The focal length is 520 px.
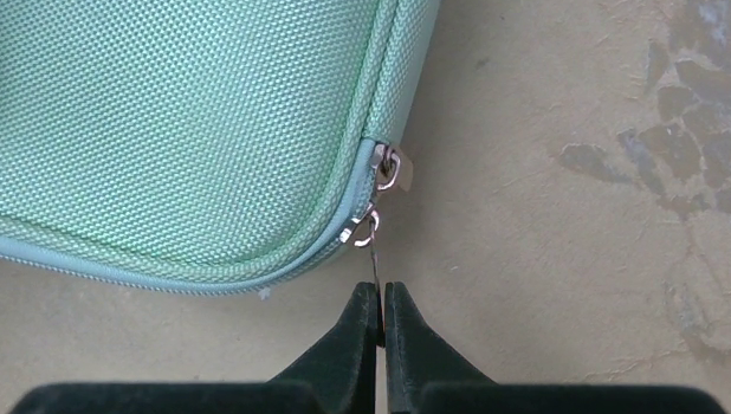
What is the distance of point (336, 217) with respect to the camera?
134 millimetres

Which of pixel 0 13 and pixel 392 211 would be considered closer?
pixel 0 13

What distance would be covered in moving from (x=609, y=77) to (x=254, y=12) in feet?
0.539

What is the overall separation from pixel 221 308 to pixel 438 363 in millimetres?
152

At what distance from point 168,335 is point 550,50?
0.676ft

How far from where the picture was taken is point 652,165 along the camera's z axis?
223 millimetres

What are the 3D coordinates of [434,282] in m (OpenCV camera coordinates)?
(0.030, 0.032, 0.218)

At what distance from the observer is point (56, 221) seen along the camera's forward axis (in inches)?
5.28

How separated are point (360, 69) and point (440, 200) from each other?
0.095 meters

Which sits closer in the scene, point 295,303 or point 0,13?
point 0,13

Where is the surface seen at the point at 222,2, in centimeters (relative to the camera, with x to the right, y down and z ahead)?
(-3.7, -5.2, 13.7)

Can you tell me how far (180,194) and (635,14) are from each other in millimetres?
211

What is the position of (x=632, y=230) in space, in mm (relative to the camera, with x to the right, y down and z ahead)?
(118, 10, 221)

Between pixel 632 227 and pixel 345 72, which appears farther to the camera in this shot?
pixel 632 227

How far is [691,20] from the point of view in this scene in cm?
22.9

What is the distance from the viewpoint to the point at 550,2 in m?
0.229

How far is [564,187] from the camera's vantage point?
222mm

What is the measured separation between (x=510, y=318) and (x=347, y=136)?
0.125 m

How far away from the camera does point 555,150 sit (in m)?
0.224

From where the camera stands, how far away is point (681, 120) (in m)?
0.225

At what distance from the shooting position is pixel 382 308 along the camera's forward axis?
0.406 feet
